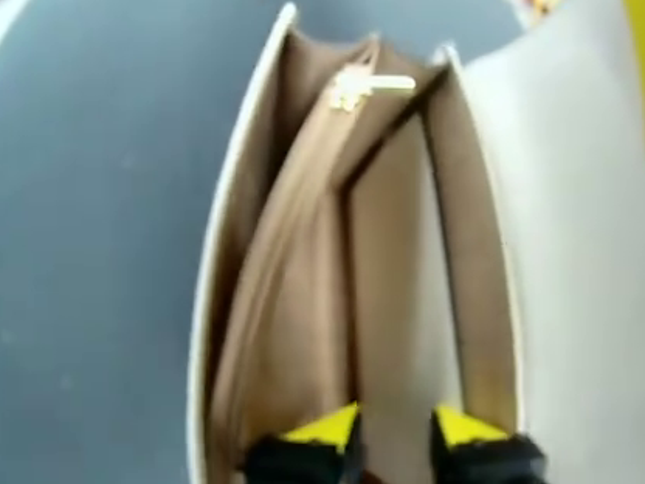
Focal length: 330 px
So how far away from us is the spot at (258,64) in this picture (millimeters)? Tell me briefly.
In this image, the depth of the spot at (258,64) is roughly 219 mm.
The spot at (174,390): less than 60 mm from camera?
no
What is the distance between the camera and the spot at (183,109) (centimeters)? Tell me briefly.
The depth of the spot at (183,109) is 19.5 cm.
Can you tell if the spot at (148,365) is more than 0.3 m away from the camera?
no
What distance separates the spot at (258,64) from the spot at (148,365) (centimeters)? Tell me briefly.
The spot at (148,365) lies at a distance from the spot at (258,64) of about 20.9 cm.
